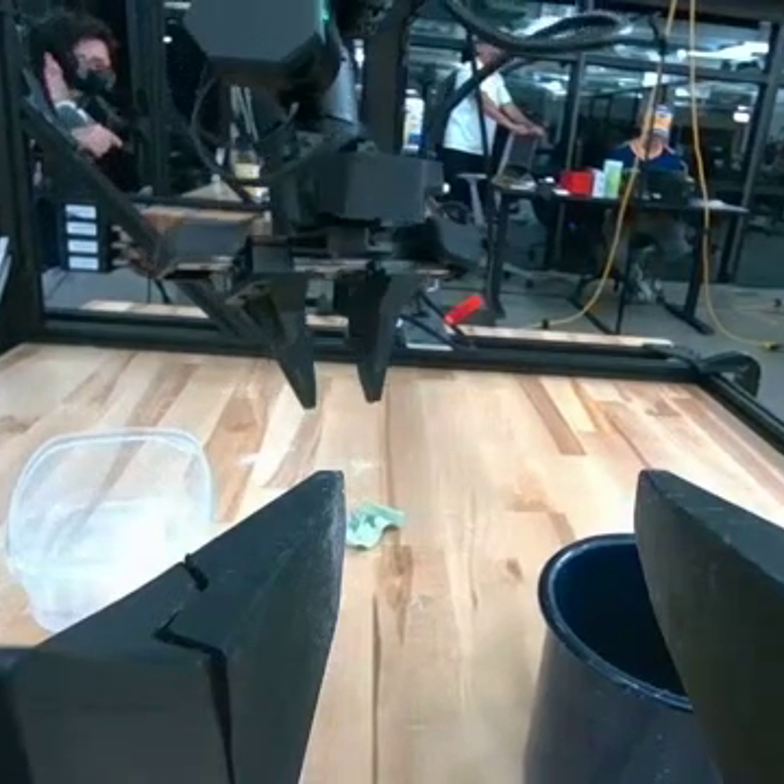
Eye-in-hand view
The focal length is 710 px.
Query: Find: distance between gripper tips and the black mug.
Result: approximately 13.0 cm
